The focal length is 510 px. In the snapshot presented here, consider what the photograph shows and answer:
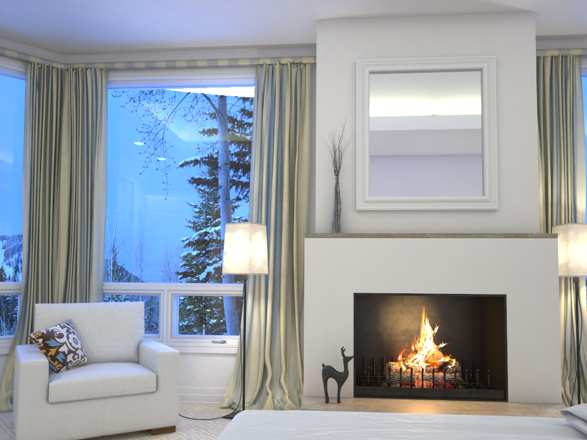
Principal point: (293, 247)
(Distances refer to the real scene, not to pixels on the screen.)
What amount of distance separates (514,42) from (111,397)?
10.2ft

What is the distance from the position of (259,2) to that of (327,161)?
3.34 feet

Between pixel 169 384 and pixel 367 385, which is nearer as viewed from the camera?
pixel 169 384

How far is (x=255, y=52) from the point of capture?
11.9 feet

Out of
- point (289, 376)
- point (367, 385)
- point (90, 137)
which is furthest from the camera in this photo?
point (90, 137)

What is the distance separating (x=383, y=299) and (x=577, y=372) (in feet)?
4.05

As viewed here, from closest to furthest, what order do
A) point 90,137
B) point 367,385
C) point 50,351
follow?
point 50,351 < point 367,385 < point 90,137

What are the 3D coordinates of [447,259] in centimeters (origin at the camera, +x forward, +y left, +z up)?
(296, -90, -7)

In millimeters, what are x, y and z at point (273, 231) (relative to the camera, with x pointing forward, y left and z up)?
(3437, 138, 105)

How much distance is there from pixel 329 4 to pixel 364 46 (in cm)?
33

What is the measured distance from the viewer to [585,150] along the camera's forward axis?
137 inches

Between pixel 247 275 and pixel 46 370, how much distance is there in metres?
1.42

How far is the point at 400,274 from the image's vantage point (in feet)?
9.76

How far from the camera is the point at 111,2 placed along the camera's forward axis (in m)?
3.03

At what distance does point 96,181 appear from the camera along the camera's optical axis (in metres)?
3.61

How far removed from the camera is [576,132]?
11.0 ft

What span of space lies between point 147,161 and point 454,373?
8.46 feet

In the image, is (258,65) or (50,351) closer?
(50,351)

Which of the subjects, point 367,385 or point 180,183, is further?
point 180,183

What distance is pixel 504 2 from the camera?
9.82 ft

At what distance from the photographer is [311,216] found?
3.53 meters

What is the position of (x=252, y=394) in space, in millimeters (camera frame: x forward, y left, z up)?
(3367, 272, -977)

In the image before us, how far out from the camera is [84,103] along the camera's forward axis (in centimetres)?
365
